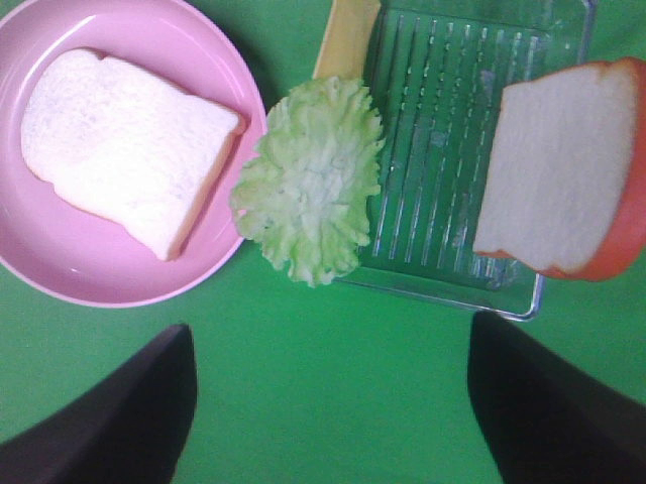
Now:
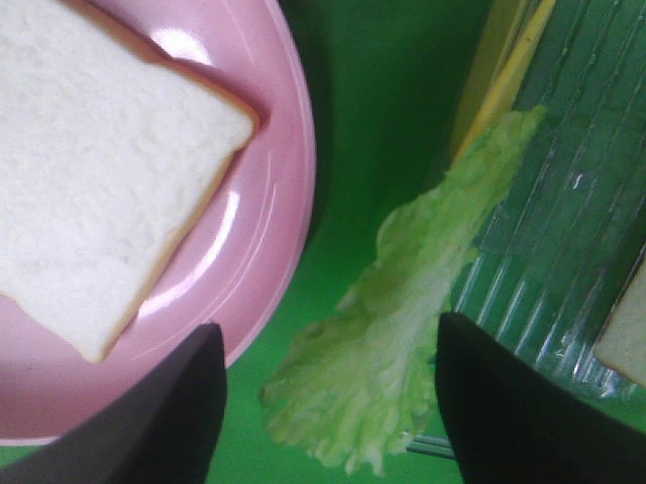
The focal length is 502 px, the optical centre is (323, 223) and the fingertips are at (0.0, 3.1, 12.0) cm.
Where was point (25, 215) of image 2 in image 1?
[131, 176]
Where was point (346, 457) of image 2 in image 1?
[287, 265]
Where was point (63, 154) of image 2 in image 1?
[148, 142]
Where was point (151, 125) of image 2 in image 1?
[189, 123]
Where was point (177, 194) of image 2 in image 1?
[203, 157]
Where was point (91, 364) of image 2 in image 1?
[161, 261]
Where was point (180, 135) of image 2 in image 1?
[203, 127]
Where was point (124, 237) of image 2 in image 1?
[178, 183]
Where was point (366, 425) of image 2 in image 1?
[298, 251]
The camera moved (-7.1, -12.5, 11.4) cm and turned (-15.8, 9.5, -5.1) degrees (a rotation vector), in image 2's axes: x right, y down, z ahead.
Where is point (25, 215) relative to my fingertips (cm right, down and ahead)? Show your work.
In image 1: (131, 176)
Lens distortion: small
Corrected for the turn = (131, 176) rotated by (15.8, -9.5, 5.1) degrees = (21, -7)
Parallax in y = -7 - 215 = -222 px
Pixels from centre = -7 - 223 = -230 px
Depth = (focal length * move down - pixels from centre * move ahead) / parallax = (502 * (-12.5) - (-230) * 11.4) / (-222) = (-6275 - (-2622)) / (-222) = -3653 / (-222) = 16.5 cm
Right of the camera: about -9.6 cm
Down from the camera: about -0.3 cm
From the fingertips = (right, down, depth) - fingertips = (-9.6, -0.3, 16.5) - (0.0, 3.1, 12.0) = (-9.6, -3.4, 4.5) cm
Would closing now pinch that exact spot? no
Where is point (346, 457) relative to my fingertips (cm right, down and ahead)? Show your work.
In image 1: (287, 265)
Lens distortion: small
Corrected for the turn = (287, 265) rotated by (15.8, -9.5, 5.1) degrees = (202, 117)
Parallax in y = 117 - 457 = -340 px
Pixels from centre = 117 - 223 = -106 px
Depth = (focal length * move down - pixels from centre * move ahead) / parallax = (502 * (-12.5) - (-106) * 11.4) / (-340) = (-6275 - (-1208.4)) / (-340) = -5066.6 / (-340) = 14.9 cm
Right of the camera = (x - centre x) * depth / focal length = (346 - 323) * 14.9 / 502 = 0.7 cm
Down from the camera = (y - centre y) * depth / focal length = (457 - 223) * 14.9 / 502 = 6.9 cm
From the fingertips = (right, down, depth) - fingertips = (0.7, 6.9, 14.9) - (0.0, 3.1, 12.0) = (0.7, 3.8, 2.9) cm
Would closing now pinch that exact spot? no
